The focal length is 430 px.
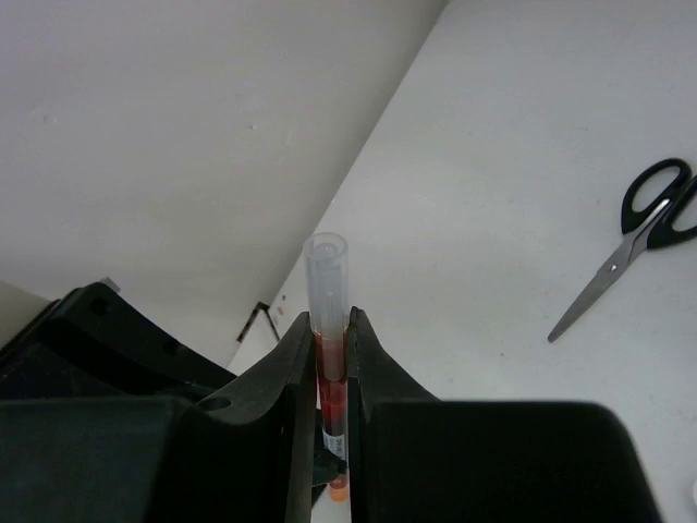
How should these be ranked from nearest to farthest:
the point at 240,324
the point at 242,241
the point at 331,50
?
the point at 331,50 < the point at 242,241 < the point at 240,324

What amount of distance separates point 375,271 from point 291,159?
28.8cm

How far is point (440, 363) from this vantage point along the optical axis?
0.409 meters

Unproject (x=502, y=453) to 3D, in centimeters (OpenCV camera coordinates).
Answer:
(1.1, 1.4, 3.2)

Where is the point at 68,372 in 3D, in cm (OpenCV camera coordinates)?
(-10.4, 4.0, 15.7)

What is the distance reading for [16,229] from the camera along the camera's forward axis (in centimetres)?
62.4

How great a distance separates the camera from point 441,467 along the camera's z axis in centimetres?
3.1

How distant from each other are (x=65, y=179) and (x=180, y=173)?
159 mm

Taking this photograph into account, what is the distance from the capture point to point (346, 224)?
0.666 metres

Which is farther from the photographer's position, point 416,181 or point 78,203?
point 78,203

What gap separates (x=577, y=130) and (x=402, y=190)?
0.782 feet

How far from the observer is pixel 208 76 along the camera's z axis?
0.643 meters

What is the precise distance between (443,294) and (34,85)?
0.603 m

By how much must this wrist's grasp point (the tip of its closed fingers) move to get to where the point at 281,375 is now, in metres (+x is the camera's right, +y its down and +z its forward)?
(-0.009, 0.004, -0.060)

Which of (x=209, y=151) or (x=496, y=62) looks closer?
(x=496, y=62)

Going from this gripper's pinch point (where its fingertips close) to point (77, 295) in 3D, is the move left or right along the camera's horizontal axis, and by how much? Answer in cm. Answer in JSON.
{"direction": "left", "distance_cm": 10.3}

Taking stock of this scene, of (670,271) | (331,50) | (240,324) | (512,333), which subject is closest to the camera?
(670,271)

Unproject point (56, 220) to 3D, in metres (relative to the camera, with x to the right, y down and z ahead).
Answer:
(-0.442, -0.066, 0.638)

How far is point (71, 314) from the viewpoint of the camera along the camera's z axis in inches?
6.21

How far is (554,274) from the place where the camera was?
34.9cm

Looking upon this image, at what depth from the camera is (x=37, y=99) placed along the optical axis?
58.0cm

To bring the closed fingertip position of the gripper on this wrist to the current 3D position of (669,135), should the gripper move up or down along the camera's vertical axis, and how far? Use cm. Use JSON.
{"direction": "up", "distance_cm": 11.5}

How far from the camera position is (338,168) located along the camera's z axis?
2.504 feet

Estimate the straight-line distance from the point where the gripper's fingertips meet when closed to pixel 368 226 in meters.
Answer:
0.471

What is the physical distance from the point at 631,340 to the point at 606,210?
0.349 ft

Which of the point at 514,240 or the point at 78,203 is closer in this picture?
the point at 514,240

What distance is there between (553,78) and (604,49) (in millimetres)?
50
